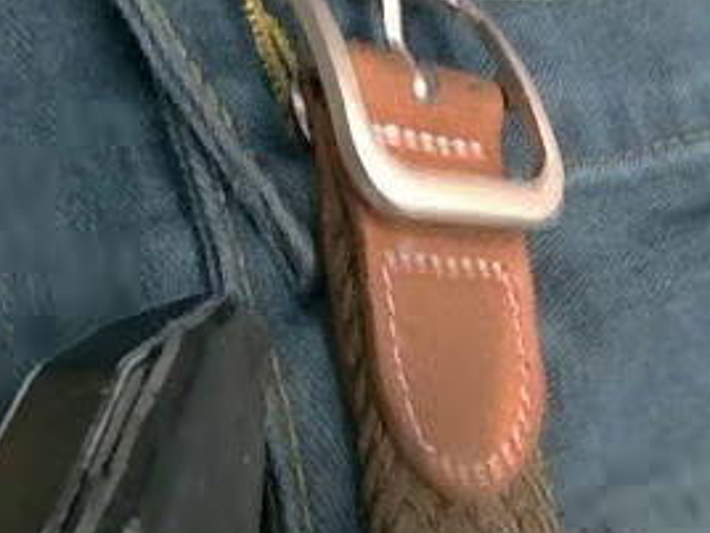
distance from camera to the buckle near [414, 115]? Roughly 12 cm
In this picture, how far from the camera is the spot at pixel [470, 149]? Roughly 13 cm
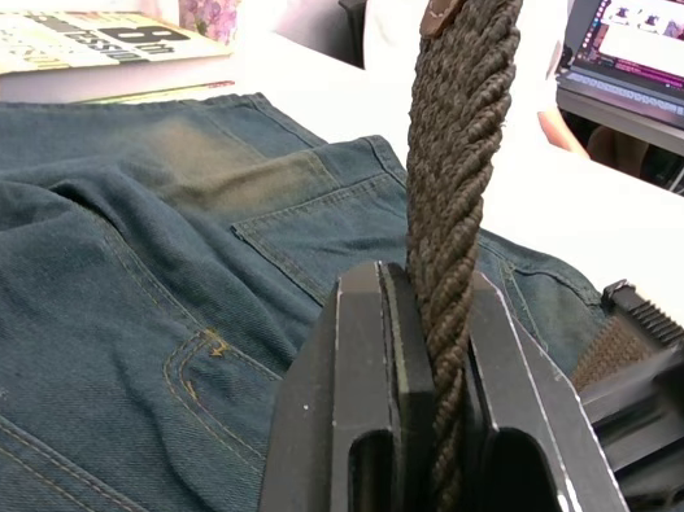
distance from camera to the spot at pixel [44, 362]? Roughly 21 cm
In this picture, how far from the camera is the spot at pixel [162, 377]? Roughly 22 cm
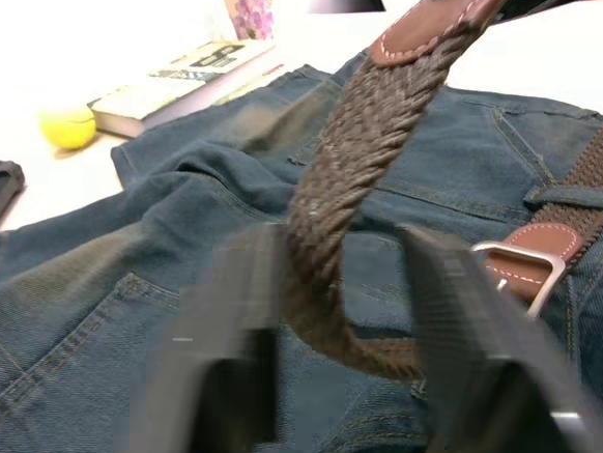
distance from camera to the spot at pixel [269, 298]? Roughly 6 cm
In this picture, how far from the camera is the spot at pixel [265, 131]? Roughly 40 cm
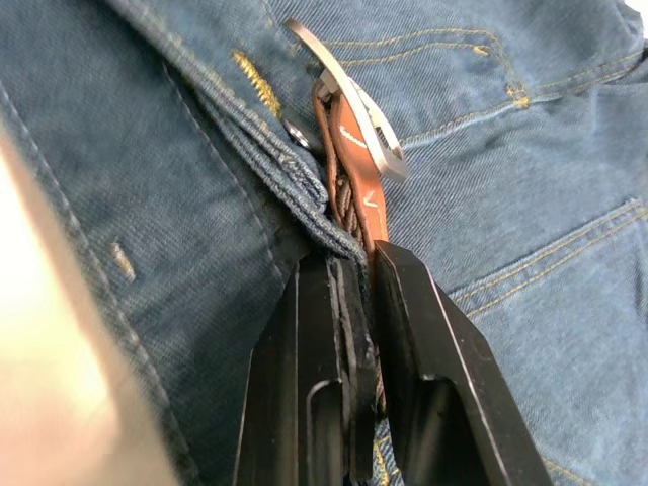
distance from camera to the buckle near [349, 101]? Roughly 10 cm
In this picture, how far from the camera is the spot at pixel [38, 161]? Roughly 8 cm
